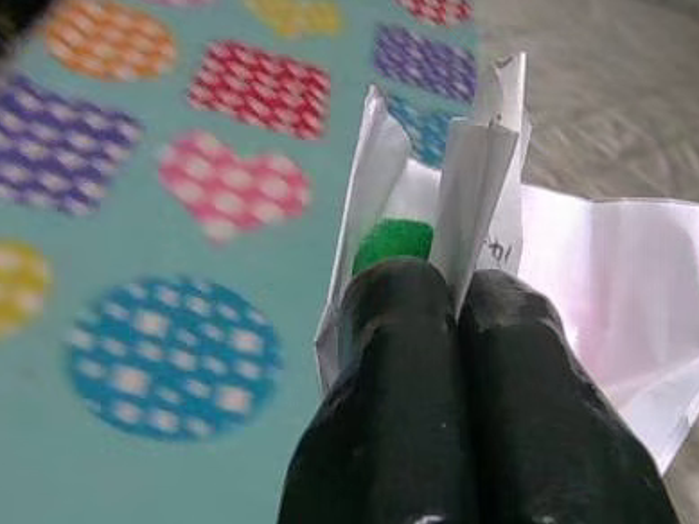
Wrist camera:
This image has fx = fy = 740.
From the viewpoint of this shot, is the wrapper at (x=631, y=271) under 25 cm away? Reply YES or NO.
YES
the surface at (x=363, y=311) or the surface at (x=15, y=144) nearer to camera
the surface at (x=363, y=311)
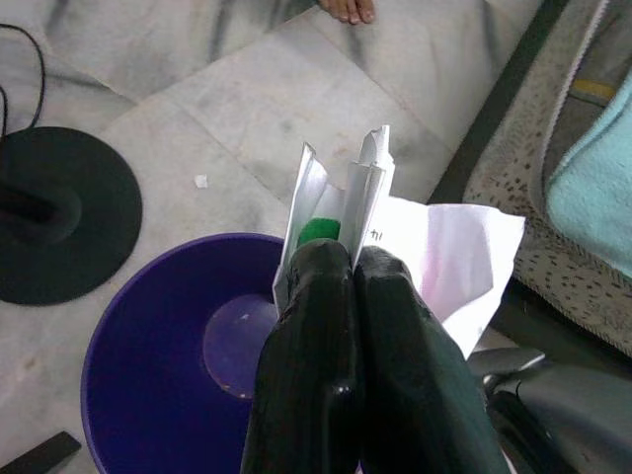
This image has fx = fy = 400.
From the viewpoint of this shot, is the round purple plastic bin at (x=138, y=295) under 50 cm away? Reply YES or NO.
YES
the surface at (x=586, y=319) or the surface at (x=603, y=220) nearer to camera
the surface at (x=603, y=220)
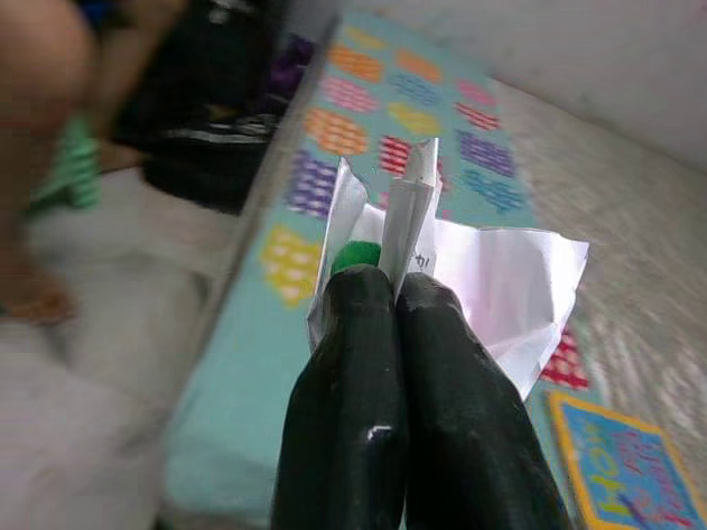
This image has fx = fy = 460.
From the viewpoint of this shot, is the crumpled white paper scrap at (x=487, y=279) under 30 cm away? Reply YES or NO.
YES
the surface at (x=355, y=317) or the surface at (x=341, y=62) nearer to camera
the surface at (x=355, y=317)
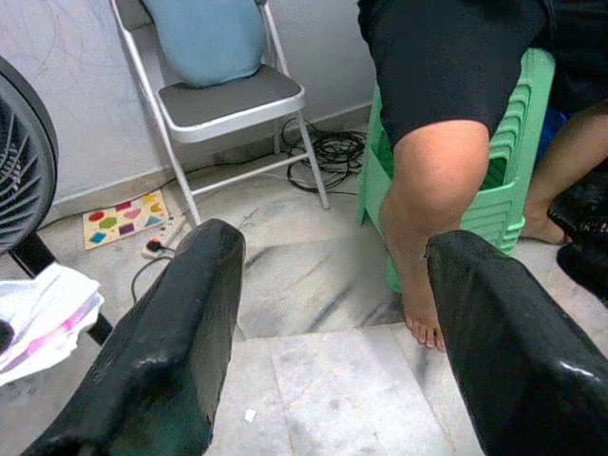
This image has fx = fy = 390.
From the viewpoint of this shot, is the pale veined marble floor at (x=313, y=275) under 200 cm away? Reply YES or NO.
YES
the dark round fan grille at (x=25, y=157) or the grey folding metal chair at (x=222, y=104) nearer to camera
the dark round fan grille
